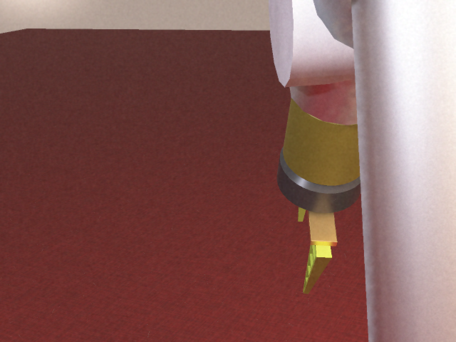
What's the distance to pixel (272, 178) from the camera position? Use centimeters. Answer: 191.1cm
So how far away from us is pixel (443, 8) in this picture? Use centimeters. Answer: 25.4cm
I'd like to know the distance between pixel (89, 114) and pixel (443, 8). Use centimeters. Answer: 259.8cm
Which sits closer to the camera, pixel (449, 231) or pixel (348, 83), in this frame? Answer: pixel (449, 231)
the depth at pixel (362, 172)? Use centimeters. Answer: 29.4cm
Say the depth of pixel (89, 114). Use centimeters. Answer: 277.2cm
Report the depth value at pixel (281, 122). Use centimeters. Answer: 248.4cm
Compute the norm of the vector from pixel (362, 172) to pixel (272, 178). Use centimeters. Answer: 161.9cm
